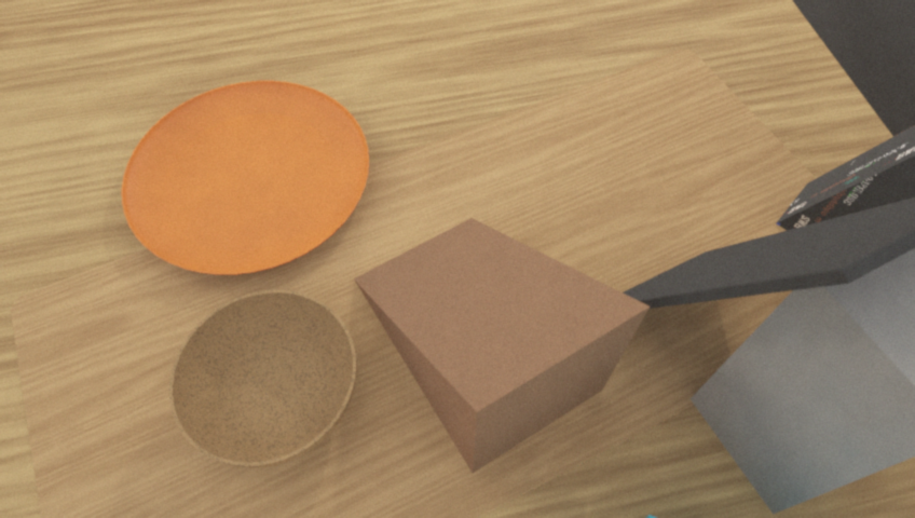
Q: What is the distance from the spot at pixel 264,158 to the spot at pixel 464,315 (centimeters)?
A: 21
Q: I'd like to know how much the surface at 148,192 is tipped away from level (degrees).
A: 17
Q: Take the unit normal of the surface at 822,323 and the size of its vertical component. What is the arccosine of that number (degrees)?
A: 90
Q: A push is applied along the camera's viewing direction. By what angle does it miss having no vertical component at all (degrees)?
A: 59
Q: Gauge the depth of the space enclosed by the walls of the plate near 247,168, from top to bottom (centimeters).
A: 1
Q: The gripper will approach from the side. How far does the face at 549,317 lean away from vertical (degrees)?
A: 53
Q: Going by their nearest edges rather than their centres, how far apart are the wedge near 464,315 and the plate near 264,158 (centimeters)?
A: 3
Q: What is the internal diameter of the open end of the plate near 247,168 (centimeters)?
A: 16
